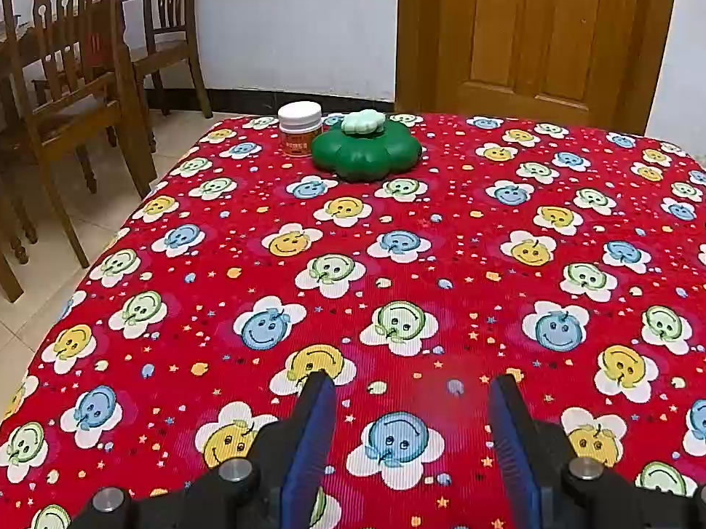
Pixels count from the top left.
### Hey, in this wrist-cam shot, is the red smiley-flower cloth at (460, 255) down or up from the green flower-shaped container at (365, 149)? Return JSON.
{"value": "down"}

### The gripper's maximum opening is 2 inches. Is the green flower-shaped container at (365, 149) too wide to go between the fingers? Return JSON.
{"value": true}

### Horizontally in the photo, is the path from the small white jar at (300, 127) to the red smiley-flower cloth at (460, 255) to the right or to the left? Return JSON.
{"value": "right"}

### Relative to where the red smiley-flower cloth at (460, 255) is in the frame, is the small white jar at (300, 127) up or down? Return JSON.
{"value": "up"}

